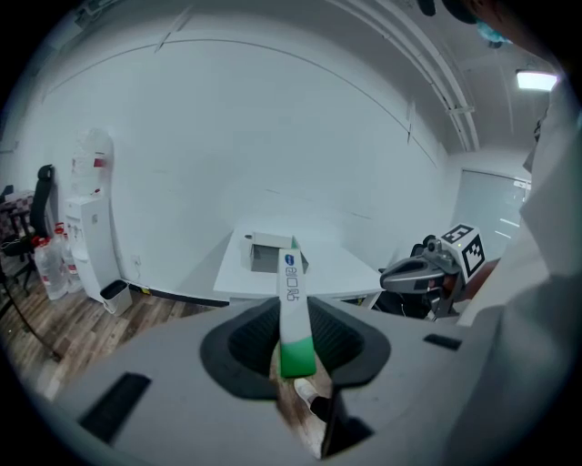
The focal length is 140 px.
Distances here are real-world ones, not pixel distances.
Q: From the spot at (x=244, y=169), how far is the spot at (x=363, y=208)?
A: 103.5cm
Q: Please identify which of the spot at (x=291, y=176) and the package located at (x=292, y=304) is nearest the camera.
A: The package located at (x=292, y=304)
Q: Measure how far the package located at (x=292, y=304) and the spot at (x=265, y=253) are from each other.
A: 54.0cm
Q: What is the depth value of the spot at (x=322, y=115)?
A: 81.3cm
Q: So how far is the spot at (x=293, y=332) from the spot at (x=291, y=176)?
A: 92.9cm
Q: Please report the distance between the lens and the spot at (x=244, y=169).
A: 79.7cm
